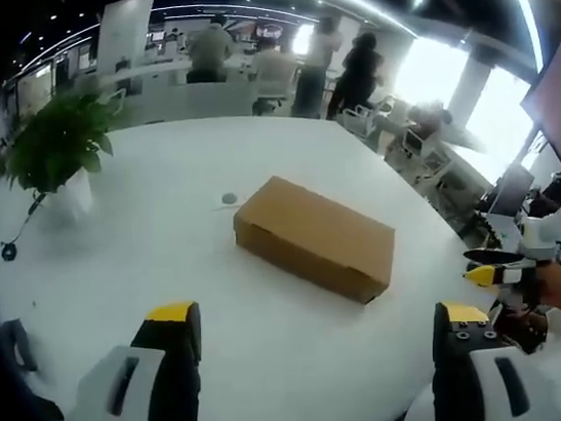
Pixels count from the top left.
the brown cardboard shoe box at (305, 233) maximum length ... 30 cm
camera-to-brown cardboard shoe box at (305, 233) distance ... 38 cm
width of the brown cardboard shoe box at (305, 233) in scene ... 17 cm
